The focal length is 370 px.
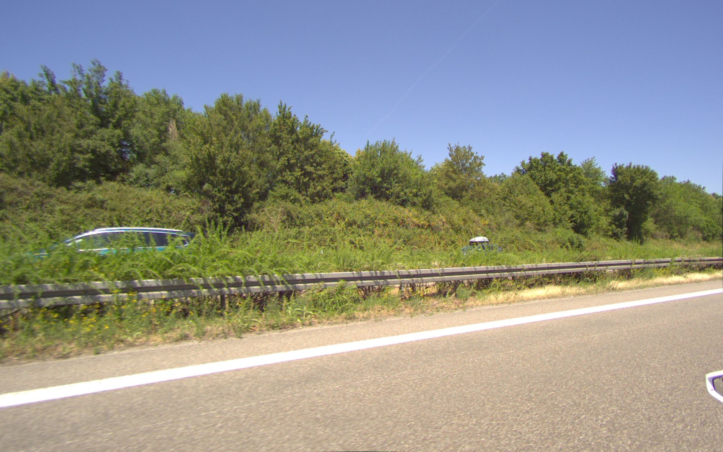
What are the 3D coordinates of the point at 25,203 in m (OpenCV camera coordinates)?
(-20.91, -1.47, 22.86)

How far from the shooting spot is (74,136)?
84.4 feet

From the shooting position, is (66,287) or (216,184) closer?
(66,287)

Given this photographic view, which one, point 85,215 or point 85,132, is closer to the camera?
point 85,215

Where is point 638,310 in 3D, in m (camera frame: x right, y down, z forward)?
(5.48, 1.58, 7.40)

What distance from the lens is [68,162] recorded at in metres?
25.2

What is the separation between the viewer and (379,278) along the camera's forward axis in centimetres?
800

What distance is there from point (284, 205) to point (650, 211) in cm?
7186

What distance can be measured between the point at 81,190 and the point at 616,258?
30.3 meters

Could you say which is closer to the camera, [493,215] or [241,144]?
[241,144]

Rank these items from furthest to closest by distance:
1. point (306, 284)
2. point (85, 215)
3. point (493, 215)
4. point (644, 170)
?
1. point (644, 170)
2. point (493, 215)
3. point (85, 215)
4. point (306, 284)

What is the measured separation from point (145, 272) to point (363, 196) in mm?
33650

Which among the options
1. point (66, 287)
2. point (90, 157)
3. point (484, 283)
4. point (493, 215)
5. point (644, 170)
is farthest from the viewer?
point (644, 170)

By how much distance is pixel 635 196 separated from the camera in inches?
2187

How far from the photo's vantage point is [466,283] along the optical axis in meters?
9.57

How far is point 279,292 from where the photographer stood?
7.08 metres

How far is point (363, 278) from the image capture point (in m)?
7.79

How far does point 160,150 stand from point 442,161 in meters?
38.5

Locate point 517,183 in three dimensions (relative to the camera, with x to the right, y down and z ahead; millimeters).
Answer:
(21796, -6192, 52801)

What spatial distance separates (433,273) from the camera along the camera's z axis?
29.1 ft

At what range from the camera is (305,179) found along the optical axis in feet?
116

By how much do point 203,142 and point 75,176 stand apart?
843cm

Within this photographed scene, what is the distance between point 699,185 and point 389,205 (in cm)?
7940
